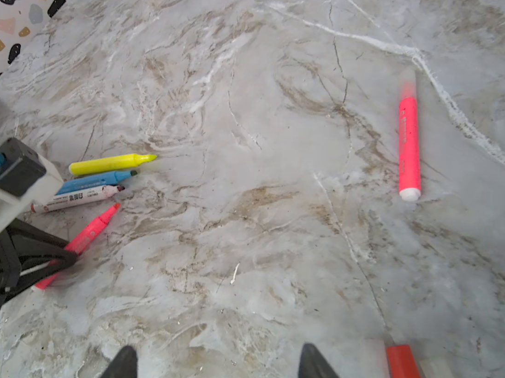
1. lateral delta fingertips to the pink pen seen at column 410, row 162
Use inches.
6.4 in right.
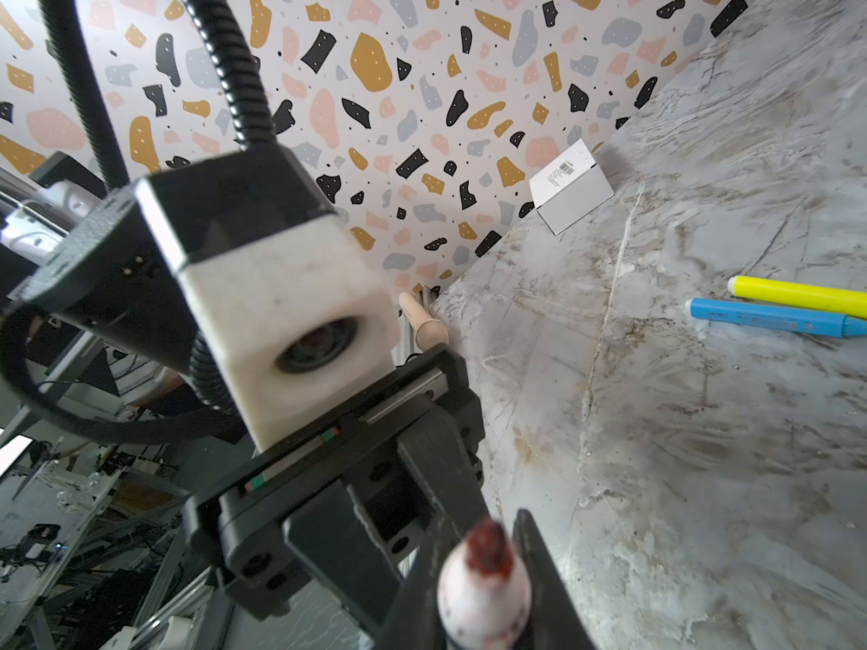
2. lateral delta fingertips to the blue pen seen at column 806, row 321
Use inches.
8.3 in right.
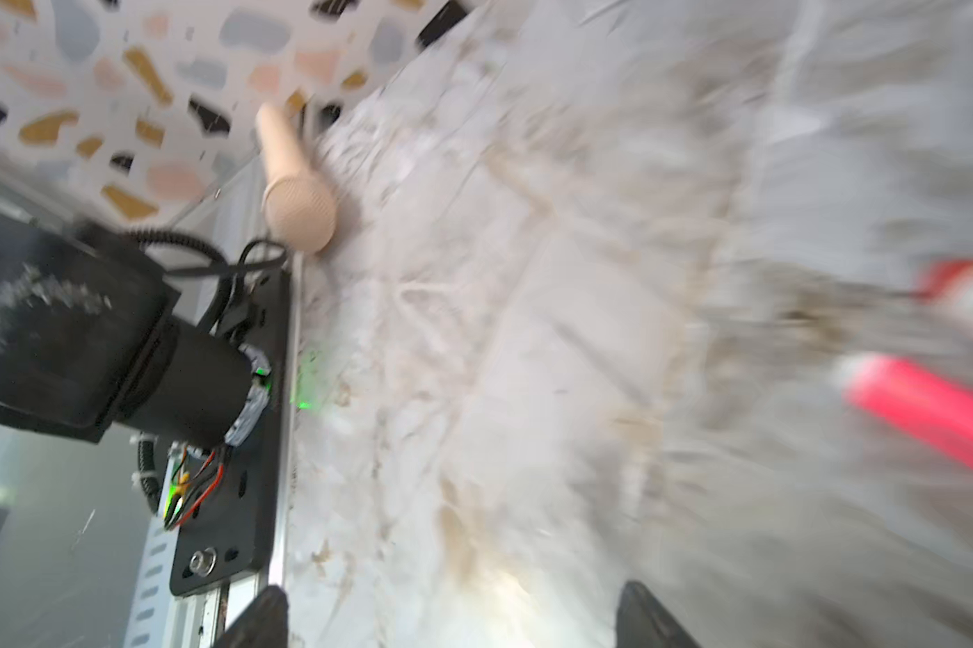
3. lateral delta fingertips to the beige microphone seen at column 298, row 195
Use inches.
4.2 in left.
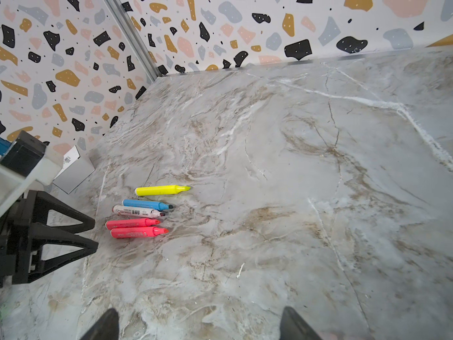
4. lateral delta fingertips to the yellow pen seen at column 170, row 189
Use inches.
2.1 in left.
